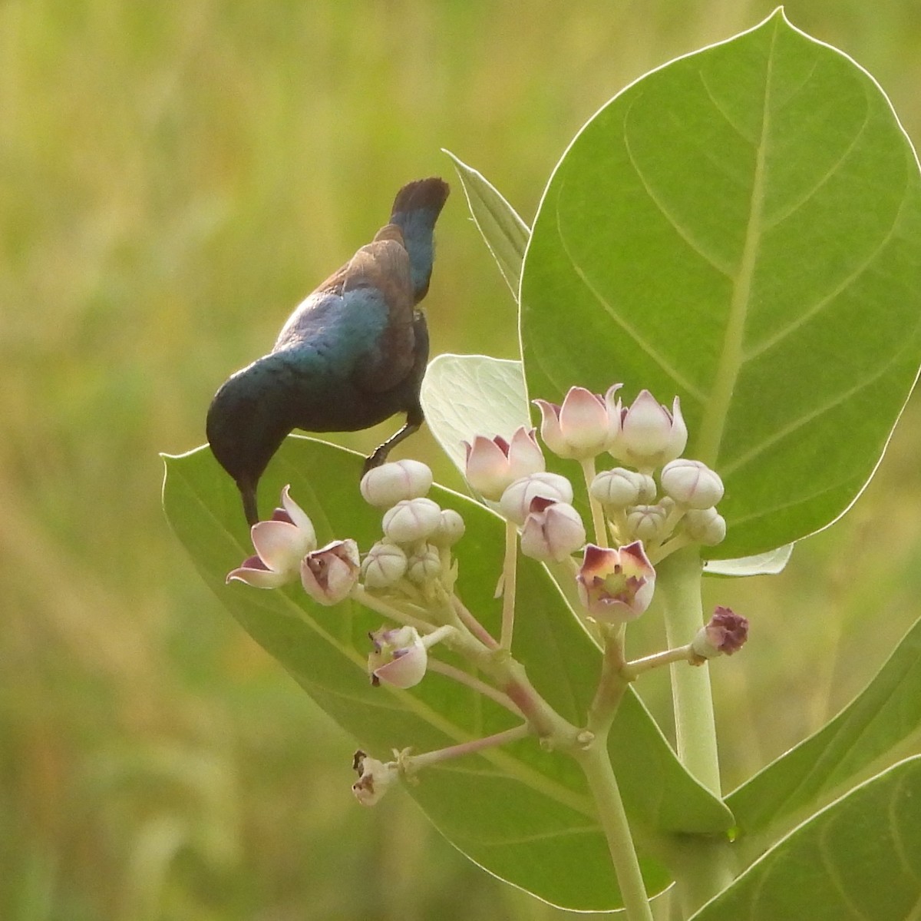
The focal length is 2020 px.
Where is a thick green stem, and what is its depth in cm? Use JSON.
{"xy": [683, 674], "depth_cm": 51.0}
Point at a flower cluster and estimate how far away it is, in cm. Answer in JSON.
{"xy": [536, 532], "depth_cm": 44.6}
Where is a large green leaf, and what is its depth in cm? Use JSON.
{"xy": [436, 713], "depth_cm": 53.7}
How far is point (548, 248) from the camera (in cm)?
51.7
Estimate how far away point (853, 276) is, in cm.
50.9
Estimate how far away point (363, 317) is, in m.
0.536
